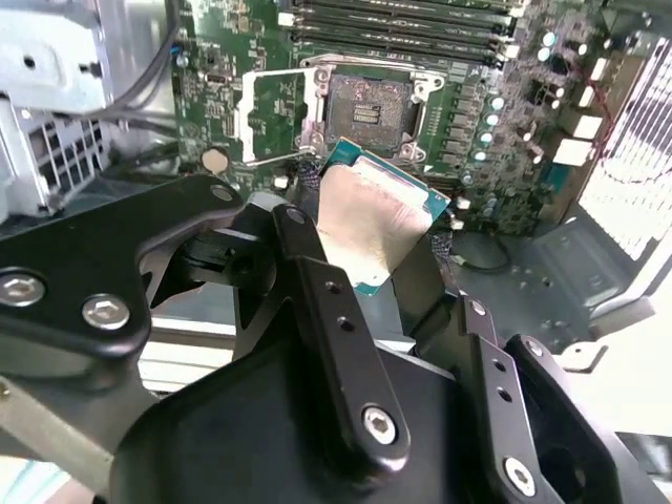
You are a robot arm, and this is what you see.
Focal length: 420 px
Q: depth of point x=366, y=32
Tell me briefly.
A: The camera is 27.7cm from point x=366, y=32.
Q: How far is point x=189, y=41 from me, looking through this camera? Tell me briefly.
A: Close to 28.4cm.
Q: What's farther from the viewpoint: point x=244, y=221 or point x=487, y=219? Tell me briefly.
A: Point x=487, y=219 sits farther back.
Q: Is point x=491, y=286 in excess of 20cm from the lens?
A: yes
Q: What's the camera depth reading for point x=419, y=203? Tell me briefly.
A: Point x=419, y=203 sits about 14.4cm away.
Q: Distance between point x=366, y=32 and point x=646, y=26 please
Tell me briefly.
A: My estimate is 17.0cm.
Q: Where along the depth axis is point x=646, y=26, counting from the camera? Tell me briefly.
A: Somewhere near 25.1cm.
